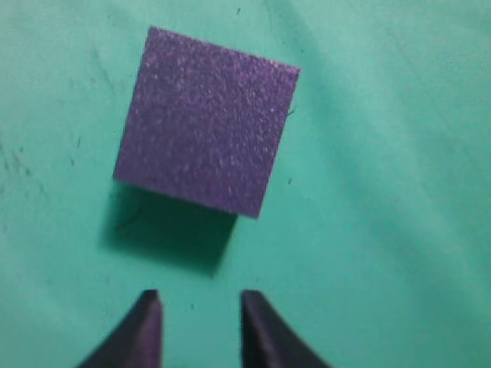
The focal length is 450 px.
hand-frame displacement to the cube block @ (x=207, y=117) (centimeters)	0 to the right, then 3 up, then 6 forward
